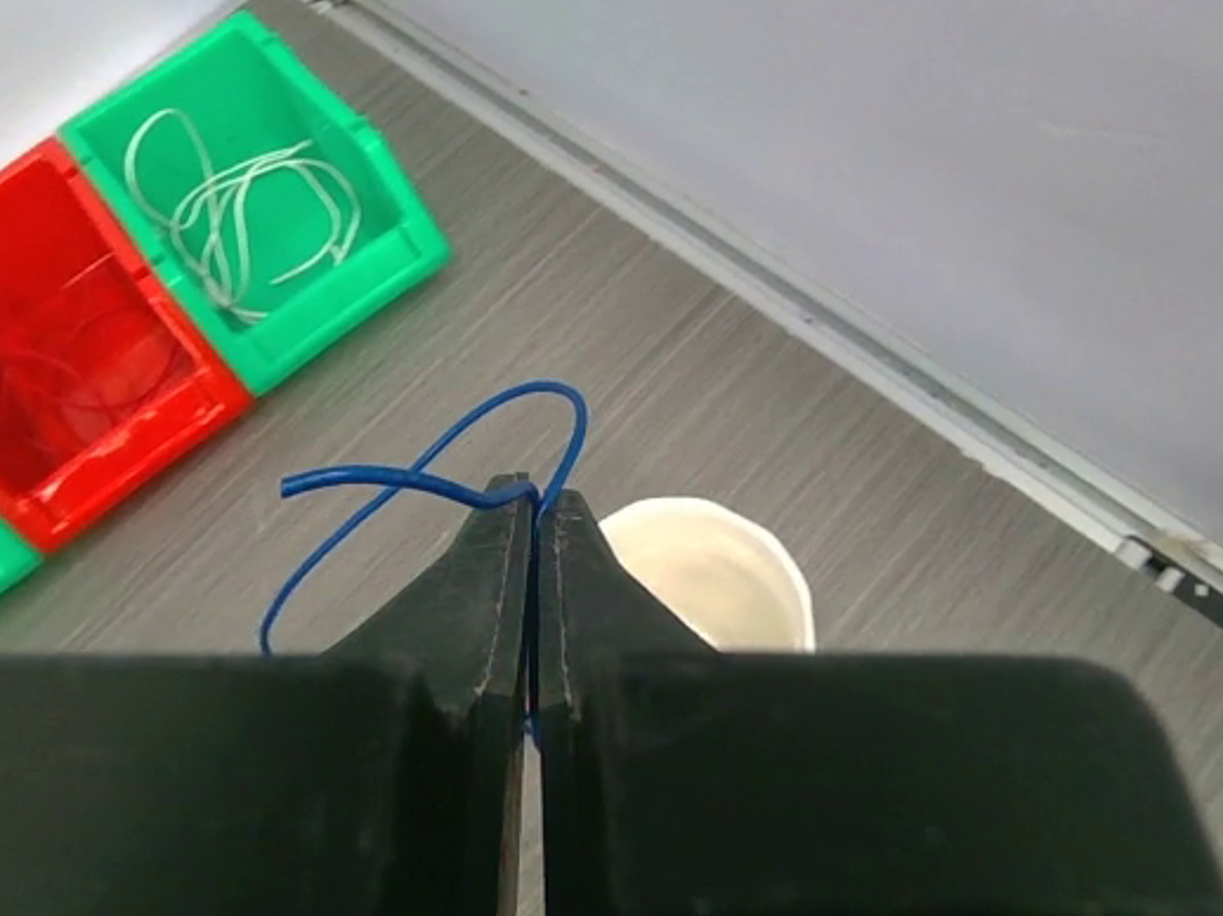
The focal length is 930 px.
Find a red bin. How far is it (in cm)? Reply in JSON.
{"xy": [62, 376], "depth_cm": 50.1}
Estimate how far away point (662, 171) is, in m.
0.52
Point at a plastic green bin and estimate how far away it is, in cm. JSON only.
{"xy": [246, 93], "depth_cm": 51.8}
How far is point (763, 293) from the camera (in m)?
0.46
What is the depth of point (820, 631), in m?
0.38
